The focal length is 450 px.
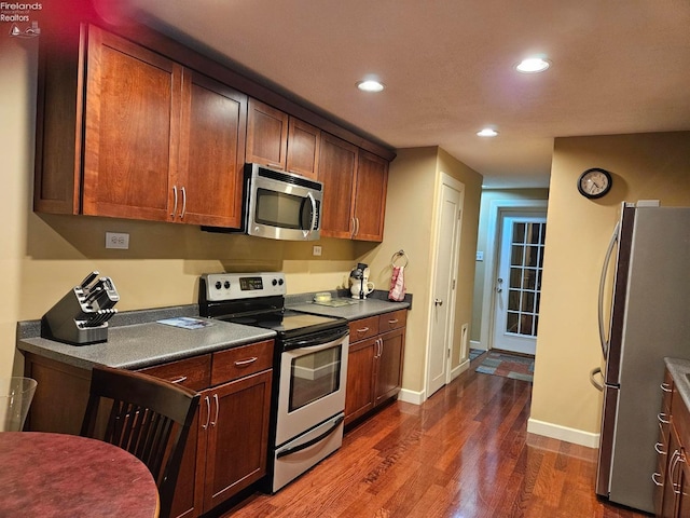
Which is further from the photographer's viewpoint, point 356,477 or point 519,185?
point 519,185

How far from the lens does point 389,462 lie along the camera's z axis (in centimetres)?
282

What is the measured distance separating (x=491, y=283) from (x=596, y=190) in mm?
3061

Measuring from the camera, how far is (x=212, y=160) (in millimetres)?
2309

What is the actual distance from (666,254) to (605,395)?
0.83 metres

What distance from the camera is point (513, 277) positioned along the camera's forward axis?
6.12 metres

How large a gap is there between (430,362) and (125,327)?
2697mm

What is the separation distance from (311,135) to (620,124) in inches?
79.8

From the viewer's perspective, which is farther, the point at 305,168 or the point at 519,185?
the point at 519,185

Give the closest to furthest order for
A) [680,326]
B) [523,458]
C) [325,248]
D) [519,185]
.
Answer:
[680,326]
[523,458]
[325,248]
[519,185]

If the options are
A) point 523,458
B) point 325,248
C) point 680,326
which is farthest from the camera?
point 325,248

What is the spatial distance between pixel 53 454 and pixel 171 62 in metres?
1.67

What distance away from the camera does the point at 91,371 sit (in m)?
1.64

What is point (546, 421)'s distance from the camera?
3.39m

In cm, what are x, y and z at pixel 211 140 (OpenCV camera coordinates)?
(-68, -60, 229)

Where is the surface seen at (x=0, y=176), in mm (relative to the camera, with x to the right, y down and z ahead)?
(-1365, -327, 1771)

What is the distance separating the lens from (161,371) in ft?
5.74

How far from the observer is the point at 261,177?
2.55 m

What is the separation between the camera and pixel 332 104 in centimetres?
287

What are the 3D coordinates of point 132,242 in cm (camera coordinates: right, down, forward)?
(-107, -8, 225)

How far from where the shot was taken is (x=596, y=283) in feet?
10.6

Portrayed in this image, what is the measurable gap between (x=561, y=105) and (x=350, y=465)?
2.48 m

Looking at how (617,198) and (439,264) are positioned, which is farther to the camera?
(439,264)
